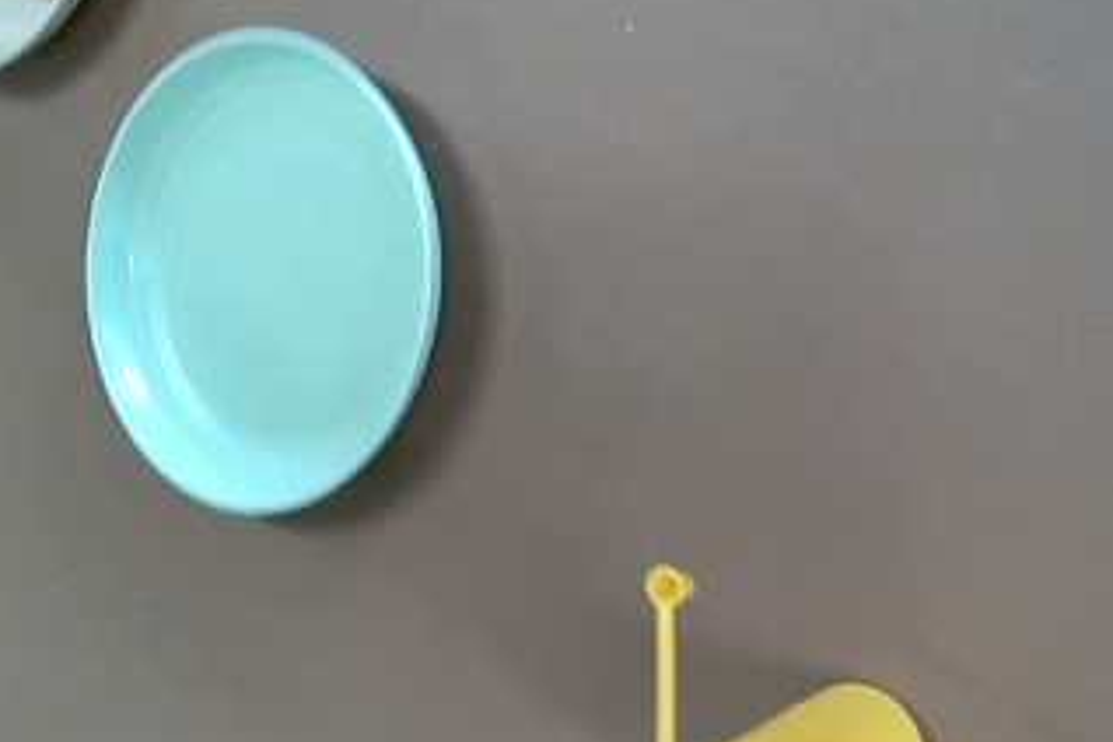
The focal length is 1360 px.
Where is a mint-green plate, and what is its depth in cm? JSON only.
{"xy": [267, 239], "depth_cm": 57.8}
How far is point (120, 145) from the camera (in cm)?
59.2
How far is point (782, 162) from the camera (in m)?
0.464
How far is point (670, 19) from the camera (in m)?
0.483
